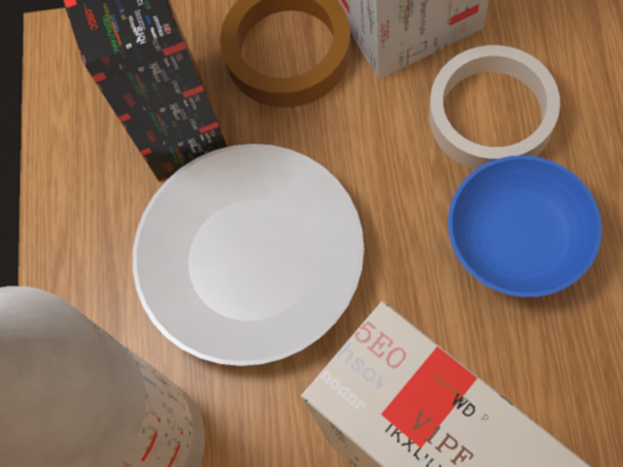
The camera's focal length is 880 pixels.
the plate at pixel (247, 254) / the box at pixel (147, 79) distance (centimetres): 15.9
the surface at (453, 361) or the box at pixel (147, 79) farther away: box at pixel (147, 79)
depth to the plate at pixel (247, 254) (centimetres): 64.8
